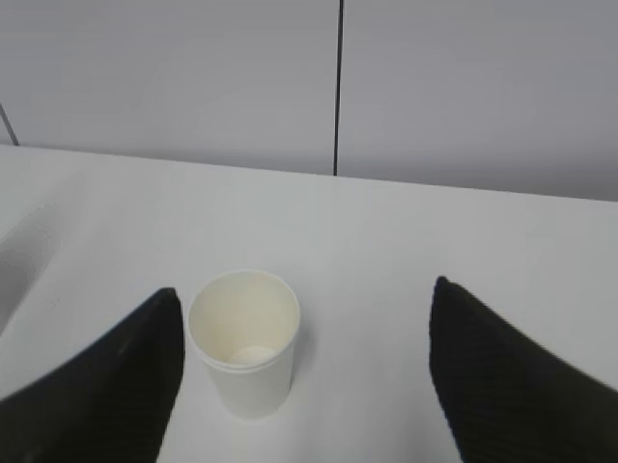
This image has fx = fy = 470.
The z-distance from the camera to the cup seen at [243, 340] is 0.37 m.
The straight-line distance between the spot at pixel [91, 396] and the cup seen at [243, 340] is 0.31 m.
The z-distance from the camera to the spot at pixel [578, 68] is 0.45 m.
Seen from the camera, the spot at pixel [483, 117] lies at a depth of 0.50 m.
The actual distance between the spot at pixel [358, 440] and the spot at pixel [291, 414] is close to 0.05 m.
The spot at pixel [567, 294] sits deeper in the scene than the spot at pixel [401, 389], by 0.06 m.
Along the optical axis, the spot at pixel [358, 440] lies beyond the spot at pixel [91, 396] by 0.26 m.
